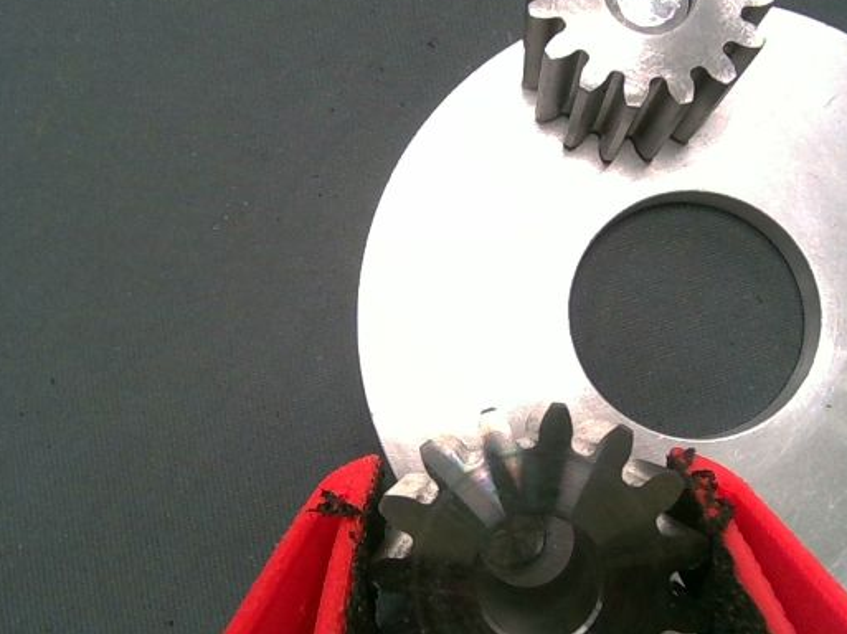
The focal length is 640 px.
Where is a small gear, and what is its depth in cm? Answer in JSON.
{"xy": [646, 14], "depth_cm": 11.2}
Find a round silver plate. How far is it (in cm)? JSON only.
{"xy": [832, 152], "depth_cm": 13.3}
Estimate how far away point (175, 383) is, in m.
0.133
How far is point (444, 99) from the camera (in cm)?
13.8
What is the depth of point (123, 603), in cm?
12.7
